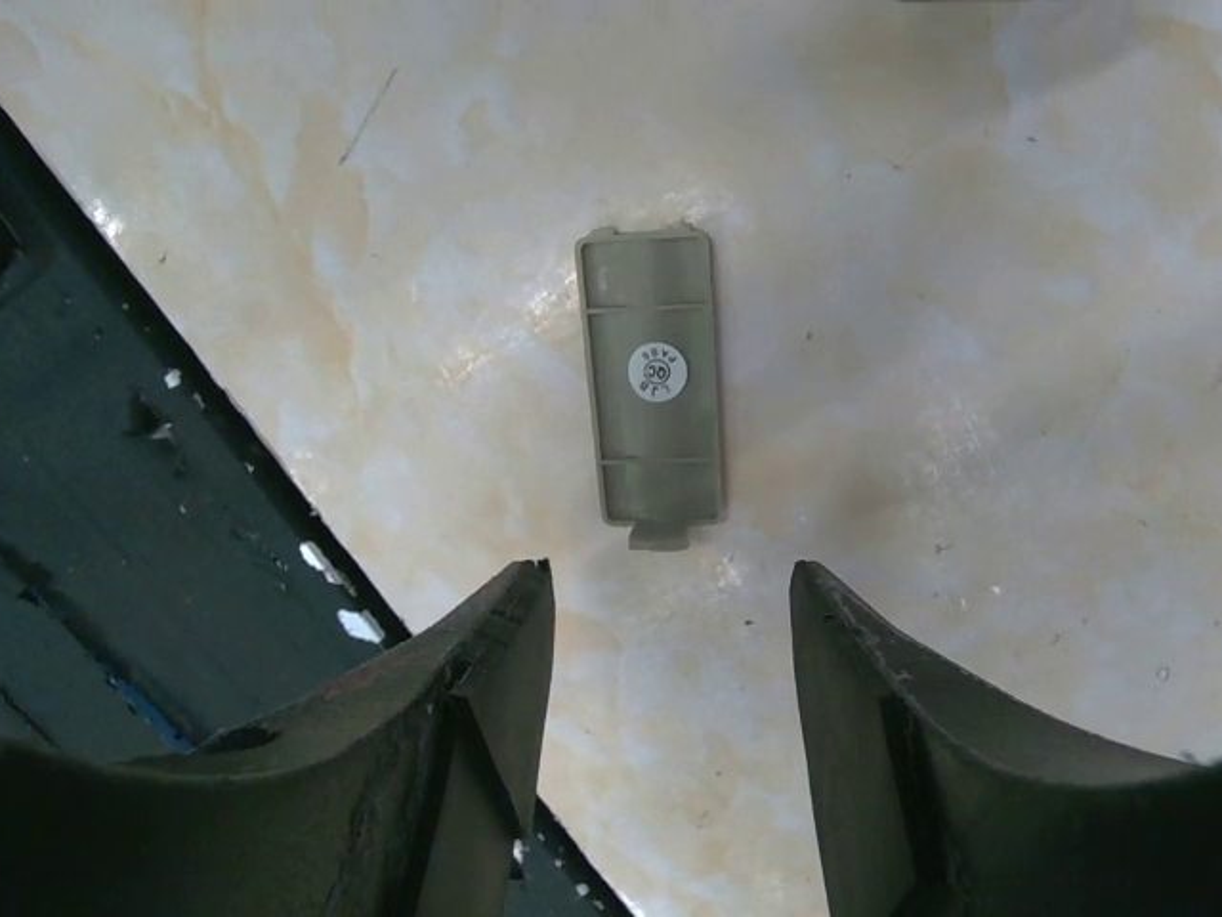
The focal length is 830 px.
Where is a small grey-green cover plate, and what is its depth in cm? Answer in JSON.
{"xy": [644, 272], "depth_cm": 14.9}
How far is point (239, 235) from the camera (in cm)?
15.5
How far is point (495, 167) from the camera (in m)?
0.146
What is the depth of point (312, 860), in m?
0.054
